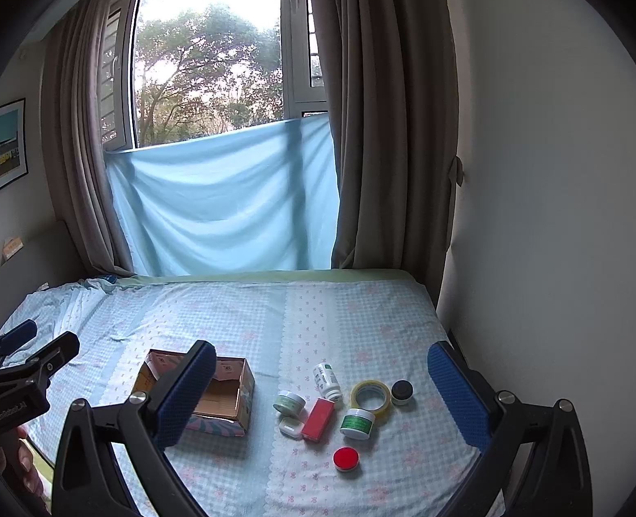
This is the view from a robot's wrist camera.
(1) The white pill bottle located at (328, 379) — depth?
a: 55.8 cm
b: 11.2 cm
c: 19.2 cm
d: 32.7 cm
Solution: a: 55.8 cm
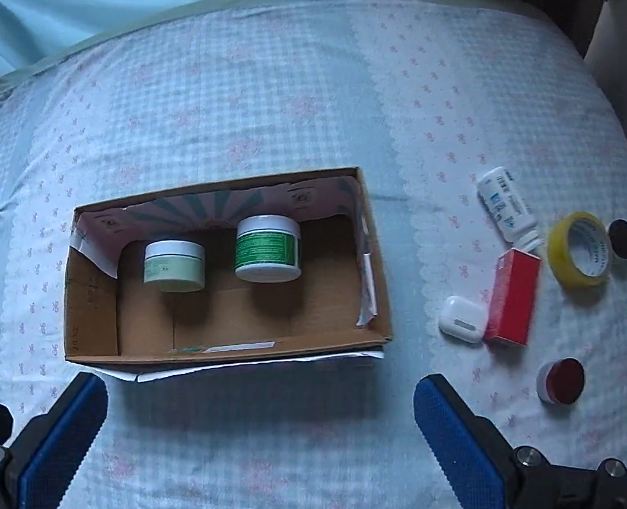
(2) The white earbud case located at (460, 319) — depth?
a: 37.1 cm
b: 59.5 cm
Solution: a: 37.1 cm
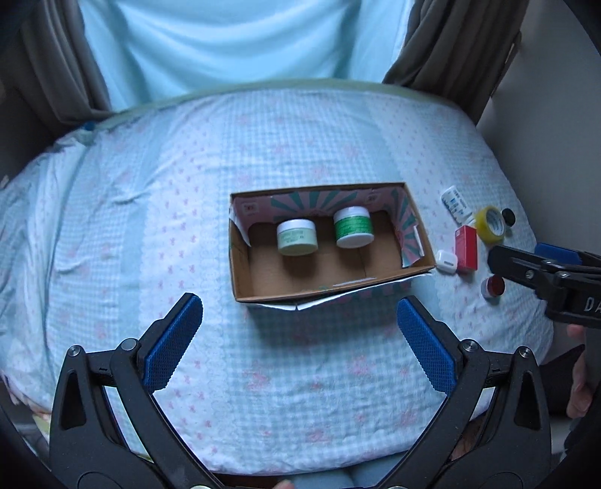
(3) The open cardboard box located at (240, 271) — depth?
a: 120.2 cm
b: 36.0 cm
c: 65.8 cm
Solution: b: 36.0 cm
